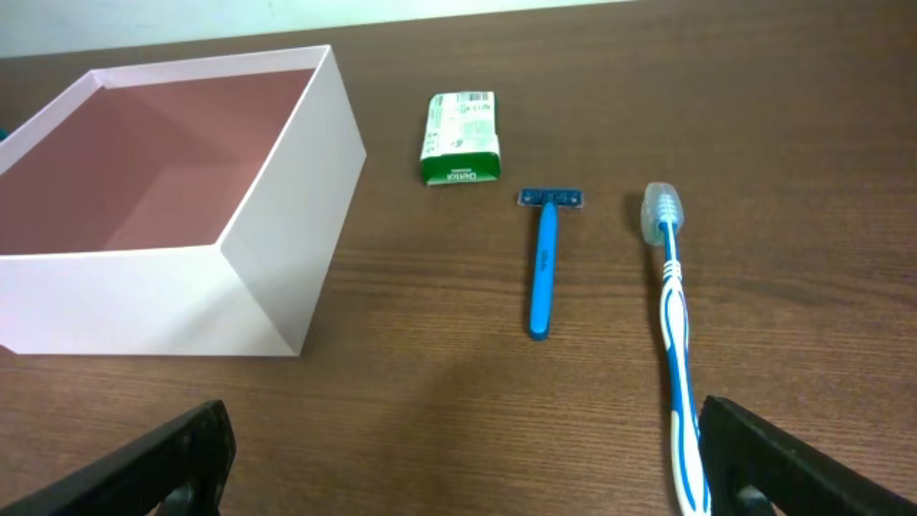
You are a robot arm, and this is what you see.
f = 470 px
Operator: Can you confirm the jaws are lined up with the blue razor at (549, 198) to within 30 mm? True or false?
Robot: False
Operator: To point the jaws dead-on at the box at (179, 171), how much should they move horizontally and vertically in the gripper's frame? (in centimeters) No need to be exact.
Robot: Go 25 cm to the left and 3 cm down.
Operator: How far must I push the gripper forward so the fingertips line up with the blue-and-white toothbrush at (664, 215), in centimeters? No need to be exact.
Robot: Around 18 cm to go.
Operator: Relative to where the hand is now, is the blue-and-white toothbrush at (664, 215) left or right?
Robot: Right, that's it.
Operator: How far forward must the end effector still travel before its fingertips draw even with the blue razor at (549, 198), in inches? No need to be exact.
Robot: About 9 in, forward only.
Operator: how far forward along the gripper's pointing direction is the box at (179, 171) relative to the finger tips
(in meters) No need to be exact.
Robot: About 0.33 m, forward only.
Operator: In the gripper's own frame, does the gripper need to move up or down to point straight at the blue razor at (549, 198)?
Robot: The gripper should go down.
